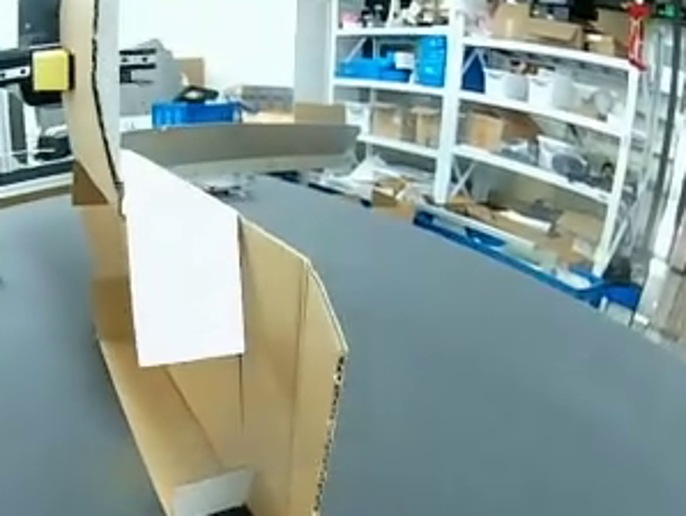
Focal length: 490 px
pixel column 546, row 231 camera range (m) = 2.629
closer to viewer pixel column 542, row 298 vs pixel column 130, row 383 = pixel column 130, row 383
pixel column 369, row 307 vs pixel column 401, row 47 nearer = pixel column 369, row 307
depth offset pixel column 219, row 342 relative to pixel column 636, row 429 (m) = -0.150
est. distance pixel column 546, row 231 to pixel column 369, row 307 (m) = 2.493
